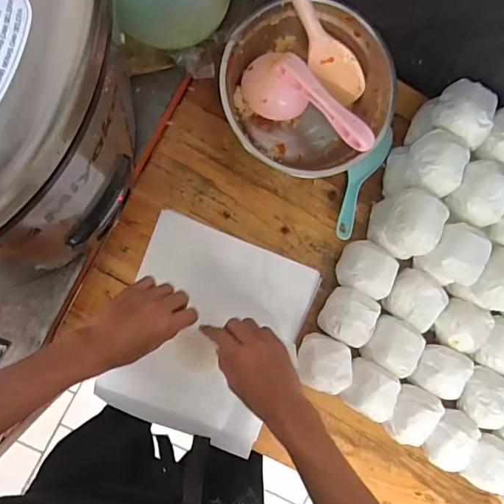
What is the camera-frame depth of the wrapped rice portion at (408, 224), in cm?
63.3
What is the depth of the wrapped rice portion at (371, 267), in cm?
65.8
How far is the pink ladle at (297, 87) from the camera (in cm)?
60.5
